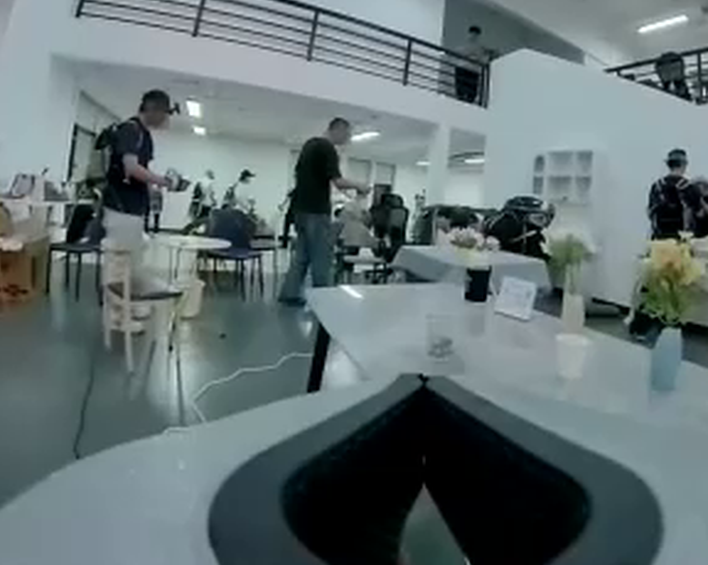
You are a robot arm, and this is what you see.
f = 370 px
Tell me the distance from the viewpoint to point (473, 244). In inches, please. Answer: Roughly 80.6 in from the viewpoint.
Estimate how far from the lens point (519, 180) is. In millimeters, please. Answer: Maybe 4587 mm.
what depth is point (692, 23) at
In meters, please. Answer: Roughly 3.910 m from the viewpoint.
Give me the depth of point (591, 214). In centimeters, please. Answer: About 369.0 cm.
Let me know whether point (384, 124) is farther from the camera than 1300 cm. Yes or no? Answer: No.
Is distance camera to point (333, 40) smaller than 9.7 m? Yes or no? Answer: Yes.
